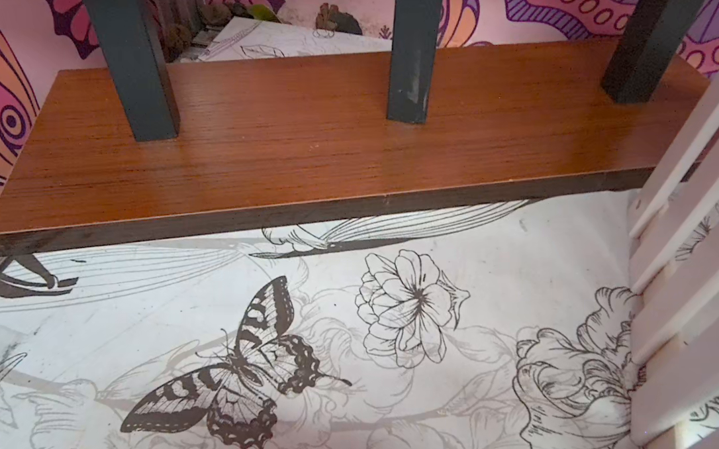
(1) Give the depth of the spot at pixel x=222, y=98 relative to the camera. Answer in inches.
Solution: 11.9
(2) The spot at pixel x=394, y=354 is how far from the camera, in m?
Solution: 0.197
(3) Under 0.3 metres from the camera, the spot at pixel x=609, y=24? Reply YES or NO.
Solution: NO.
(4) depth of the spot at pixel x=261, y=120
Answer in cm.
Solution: 28.6
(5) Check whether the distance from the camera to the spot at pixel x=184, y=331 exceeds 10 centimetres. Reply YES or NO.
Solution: YES.
